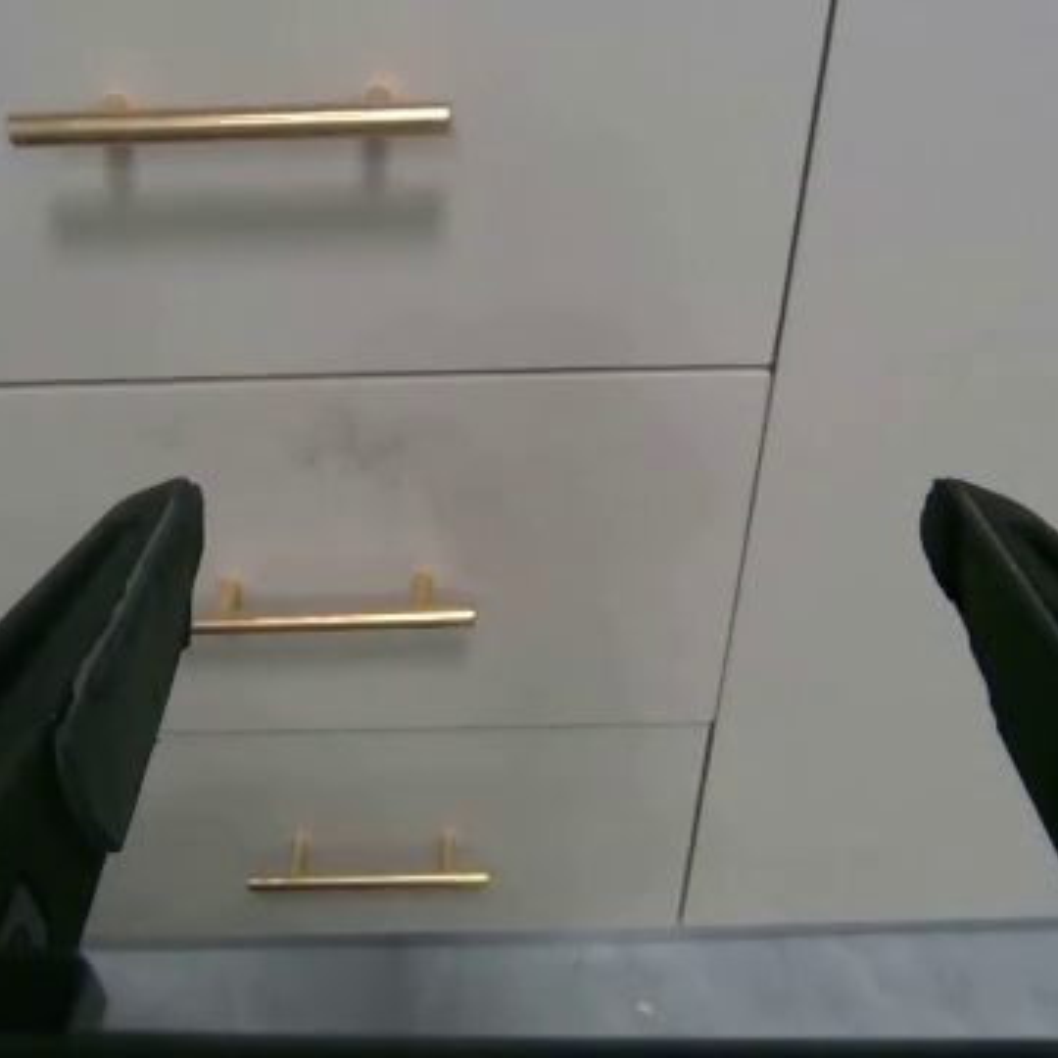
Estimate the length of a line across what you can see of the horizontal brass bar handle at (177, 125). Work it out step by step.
Actual size ~ 14.3 cm
Endpoints: (7, 130), (450, 118)
Size in pixels = sqrt((450 - 7)**2 + (130 - 118)**2) = 443 px
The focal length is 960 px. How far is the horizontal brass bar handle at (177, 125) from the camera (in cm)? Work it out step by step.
Depth = focal length * actual size / size in pixels = 960 * 14.3 / 443 = 31.0 cm
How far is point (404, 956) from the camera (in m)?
0.783
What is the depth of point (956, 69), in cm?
32.3
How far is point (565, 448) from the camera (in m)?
0.421
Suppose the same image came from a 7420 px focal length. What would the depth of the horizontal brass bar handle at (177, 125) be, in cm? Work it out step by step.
Depth = focal length * actual size / size in pixels = 7420 * 14.3 / 443 = 239.5 cm
